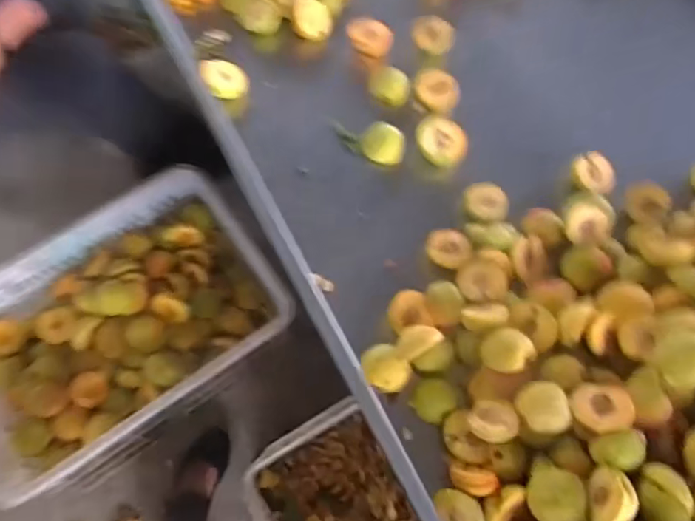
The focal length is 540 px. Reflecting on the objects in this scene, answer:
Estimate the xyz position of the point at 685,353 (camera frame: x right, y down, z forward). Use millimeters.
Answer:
(389, 108, 656)

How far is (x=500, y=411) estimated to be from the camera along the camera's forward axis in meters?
0.666

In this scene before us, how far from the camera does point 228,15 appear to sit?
0.928m

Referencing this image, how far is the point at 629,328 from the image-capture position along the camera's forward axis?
700 mm

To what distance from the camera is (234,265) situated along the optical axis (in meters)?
1.009

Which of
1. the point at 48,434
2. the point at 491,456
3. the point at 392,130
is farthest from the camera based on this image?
the point at 48,434

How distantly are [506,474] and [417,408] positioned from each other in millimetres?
136

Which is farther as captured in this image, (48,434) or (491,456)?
(48,434)

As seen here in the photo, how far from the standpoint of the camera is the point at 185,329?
35.10 inches

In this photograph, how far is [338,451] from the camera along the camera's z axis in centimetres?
96.8

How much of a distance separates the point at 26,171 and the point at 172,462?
2.166ft

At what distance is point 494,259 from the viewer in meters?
0.777

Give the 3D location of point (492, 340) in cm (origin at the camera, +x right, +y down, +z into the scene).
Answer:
(18.1, 10.1, 69.7)

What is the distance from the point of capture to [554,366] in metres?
0.705

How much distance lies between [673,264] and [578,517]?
0.395 meters

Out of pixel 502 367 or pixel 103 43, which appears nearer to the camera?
pixel 502 367

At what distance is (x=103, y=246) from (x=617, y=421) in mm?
844

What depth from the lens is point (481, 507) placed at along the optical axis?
0.652 metres

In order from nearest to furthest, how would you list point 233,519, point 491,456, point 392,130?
point 491,456, point 392,130, point 233,519

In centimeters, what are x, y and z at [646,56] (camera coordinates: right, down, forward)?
(61.7, -42.4, 116.3)

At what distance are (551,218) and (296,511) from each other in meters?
0.610

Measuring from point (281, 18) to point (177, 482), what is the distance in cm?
86.9

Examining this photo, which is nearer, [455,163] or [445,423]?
[445,423]
